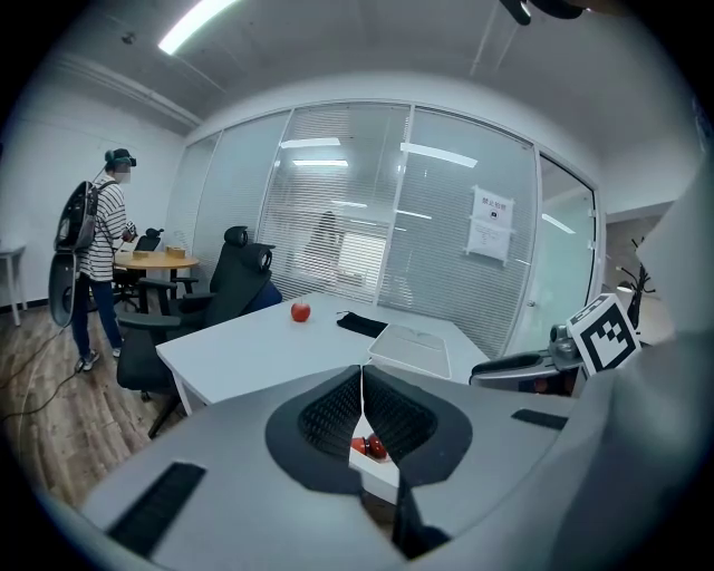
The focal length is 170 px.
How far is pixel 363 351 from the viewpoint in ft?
1.68

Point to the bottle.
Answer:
(368, 446)

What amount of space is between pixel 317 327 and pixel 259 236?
1.04 m

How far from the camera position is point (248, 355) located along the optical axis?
357 millimetres

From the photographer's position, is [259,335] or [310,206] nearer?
[259,335]

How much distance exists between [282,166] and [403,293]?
137.3 cm

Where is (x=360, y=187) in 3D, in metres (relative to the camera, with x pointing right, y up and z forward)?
(0.012, 0.668, 1.073)

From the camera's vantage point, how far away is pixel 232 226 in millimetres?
1200

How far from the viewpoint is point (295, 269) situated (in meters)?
1.21

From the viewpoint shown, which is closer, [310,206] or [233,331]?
[233,331]

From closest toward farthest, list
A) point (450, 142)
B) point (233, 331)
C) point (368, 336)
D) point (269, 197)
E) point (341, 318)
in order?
point (233, 331), point (368, 336), point (341, 318), point (450, 142), point (269, 197)

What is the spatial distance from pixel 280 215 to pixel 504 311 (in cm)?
182.0

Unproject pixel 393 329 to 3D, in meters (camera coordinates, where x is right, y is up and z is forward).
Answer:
(0.109, -0.145, 0.525)

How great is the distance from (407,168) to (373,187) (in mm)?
279

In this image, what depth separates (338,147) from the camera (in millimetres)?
1065

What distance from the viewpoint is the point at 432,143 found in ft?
3.14

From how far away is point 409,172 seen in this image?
1.01 metres

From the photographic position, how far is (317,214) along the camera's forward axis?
1.14 metres
